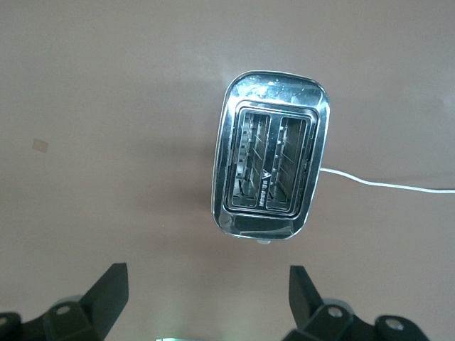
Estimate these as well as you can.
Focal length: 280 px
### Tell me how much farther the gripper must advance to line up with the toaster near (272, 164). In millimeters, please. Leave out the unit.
246

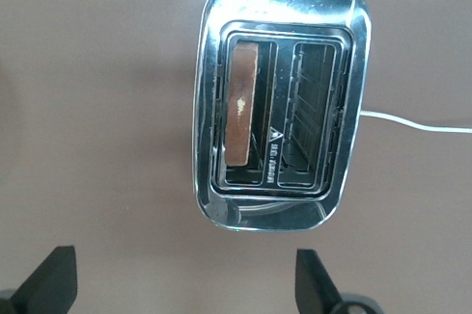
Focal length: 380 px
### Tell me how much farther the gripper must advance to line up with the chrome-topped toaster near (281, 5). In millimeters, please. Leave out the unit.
173

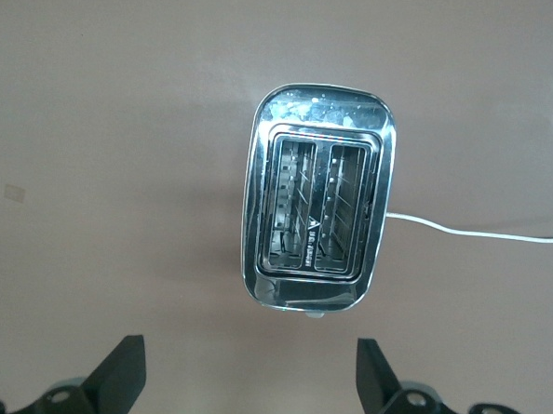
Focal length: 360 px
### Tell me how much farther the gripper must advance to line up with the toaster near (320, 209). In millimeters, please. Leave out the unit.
235

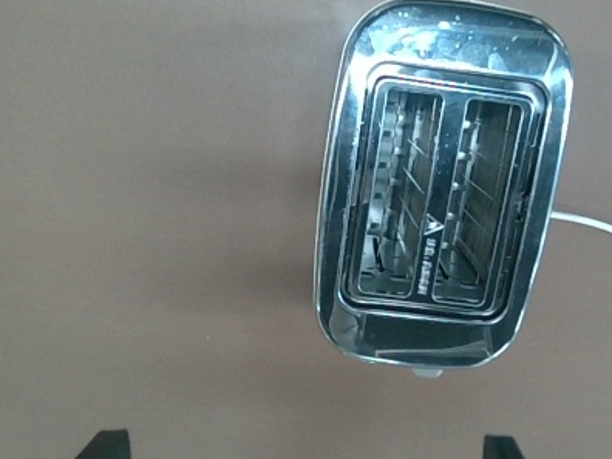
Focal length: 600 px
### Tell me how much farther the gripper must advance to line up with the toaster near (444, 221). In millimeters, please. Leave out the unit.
245

